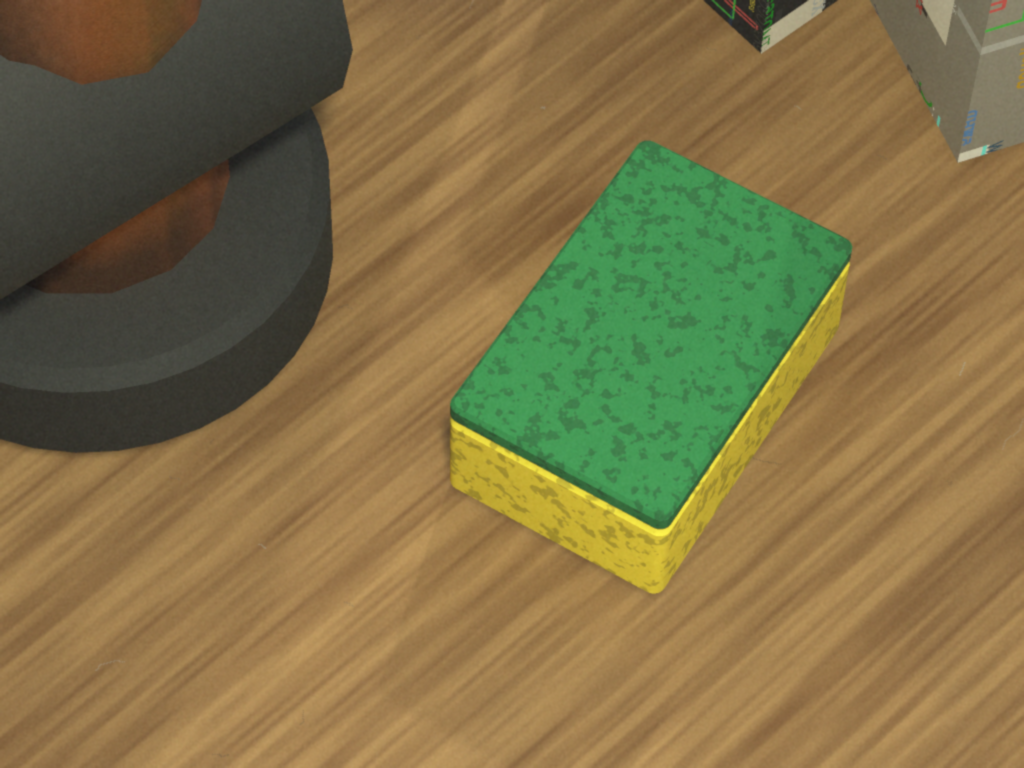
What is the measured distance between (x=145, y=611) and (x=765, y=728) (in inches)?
5.69

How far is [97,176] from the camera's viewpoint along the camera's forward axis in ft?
2.487

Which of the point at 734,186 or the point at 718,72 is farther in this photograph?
the point at 718,72

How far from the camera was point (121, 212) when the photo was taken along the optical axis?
2.549 ft

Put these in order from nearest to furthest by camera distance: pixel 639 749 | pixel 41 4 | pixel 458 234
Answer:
pixel 41 4, pixel 639 749, pixel 458 234

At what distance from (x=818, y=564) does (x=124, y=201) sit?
0.184 m

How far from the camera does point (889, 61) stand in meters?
0.902

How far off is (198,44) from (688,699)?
0.610 feet

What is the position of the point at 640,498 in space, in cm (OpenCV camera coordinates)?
(2.9, 2.6, 79.1)

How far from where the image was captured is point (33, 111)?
74.2cm

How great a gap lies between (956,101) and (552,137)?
0.330ft

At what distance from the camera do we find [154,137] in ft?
2.501

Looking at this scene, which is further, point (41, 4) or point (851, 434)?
point (851, 434)

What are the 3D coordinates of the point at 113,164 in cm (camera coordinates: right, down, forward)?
(-8.5, -4.7, 75.9)

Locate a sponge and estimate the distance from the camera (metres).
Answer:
(648, 365), 0.809 metres

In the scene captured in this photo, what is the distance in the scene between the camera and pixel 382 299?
862 millimetres

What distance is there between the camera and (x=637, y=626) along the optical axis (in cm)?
81.6

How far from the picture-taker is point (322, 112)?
0.891m
